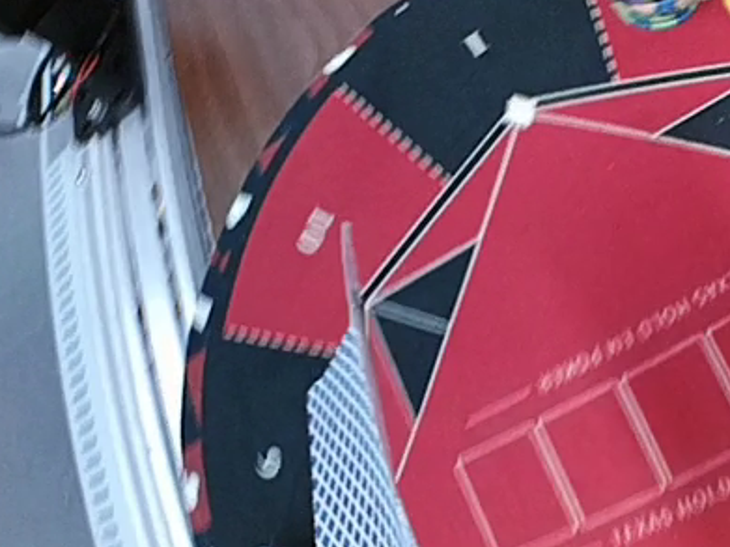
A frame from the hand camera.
Between point (77, 490) and point (430, 532), the one lying at greater depth is point (77, 490).
Looking through the camera, point (626, 387) is about 0.222 metres away.
Point (630, 374) is at a depth of 0.223 metres.
The estimated distance from point (430, 532) to point (603, 503) is 0.073 metres.
Judging by eye, point (603, 503) is 0.216 metres from the camera.
